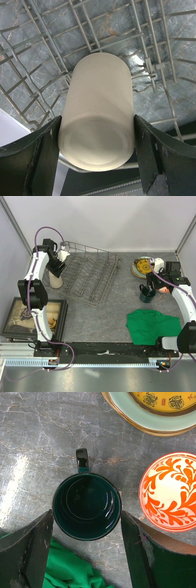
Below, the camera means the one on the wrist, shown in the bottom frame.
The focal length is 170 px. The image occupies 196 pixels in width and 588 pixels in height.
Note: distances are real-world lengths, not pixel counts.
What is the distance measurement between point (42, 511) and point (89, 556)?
11.9cm

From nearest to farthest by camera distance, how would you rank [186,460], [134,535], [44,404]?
[134,535]
[186,460]
[44,404]

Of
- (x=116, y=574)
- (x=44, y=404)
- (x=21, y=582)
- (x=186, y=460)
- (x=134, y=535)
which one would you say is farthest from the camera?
(x=116, y=574)

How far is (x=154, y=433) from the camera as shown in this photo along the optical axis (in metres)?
0.27

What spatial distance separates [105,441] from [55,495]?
0.14m

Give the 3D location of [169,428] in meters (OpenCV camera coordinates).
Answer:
(0.108, -0.092, 0.264)

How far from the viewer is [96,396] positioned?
0.29 meters

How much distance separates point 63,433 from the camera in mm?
289

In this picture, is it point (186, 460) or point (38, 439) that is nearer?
point (186, 460)

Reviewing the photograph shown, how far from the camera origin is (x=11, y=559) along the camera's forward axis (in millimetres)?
66

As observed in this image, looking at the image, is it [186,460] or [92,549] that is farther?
[92,549]

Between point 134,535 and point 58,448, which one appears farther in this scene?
point 58,448

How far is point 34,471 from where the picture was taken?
0.956 feet

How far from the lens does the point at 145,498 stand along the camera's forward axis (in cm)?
28.0

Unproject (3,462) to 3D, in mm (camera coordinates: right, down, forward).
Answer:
(-163, -48, 287)

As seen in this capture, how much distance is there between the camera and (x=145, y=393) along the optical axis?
0.873 feet

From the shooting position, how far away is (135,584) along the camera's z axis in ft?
0.35

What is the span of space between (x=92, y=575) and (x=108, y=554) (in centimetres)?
4.6

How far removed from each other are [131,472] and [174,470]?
7.0 cm

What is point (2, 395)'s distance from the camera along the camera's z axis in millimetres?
277

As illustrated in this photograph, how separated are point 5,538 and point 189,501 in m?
0.28

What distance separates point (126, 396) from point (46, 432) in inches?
5.48

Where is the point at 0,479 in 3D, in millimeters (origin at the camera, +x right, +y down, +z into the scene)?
(-170, -18, 289)
